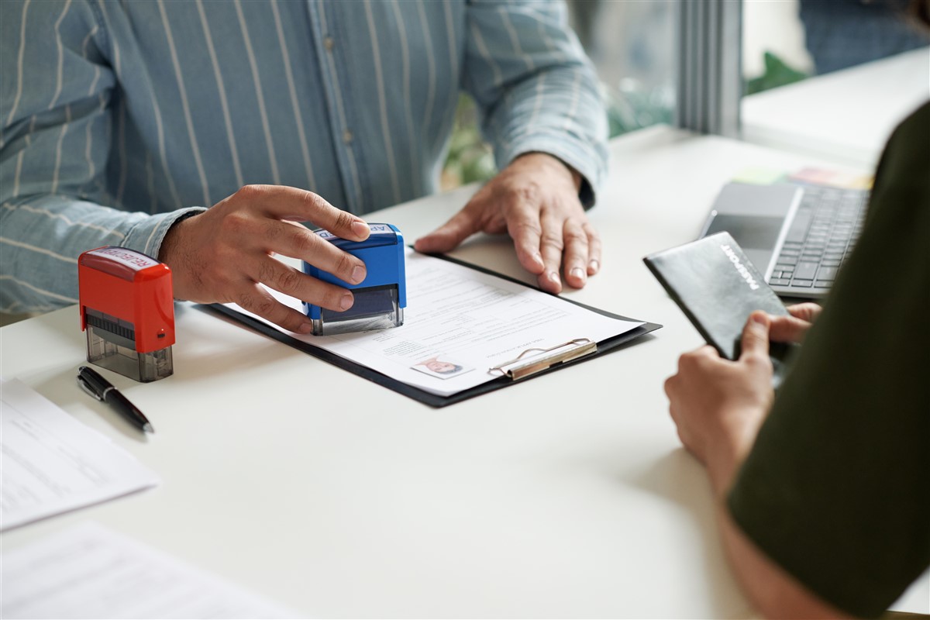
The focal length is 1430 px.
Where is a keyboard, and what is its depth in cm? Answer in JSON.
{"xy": [818, 240], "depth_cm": 126.0}
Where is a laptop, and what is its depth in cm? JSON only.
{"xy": [791, 232], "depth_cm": 128.6}
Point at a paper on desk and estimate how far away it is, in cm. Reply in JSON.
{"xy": [463, 326], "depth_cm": 114.1}
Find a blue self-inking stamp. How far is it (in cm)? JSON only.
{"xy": [370, 290], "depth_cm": 113.0}
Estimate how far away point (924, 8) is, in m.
0.782
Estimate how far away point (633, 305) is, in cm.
118.3
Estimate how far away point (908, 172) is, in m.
0.739
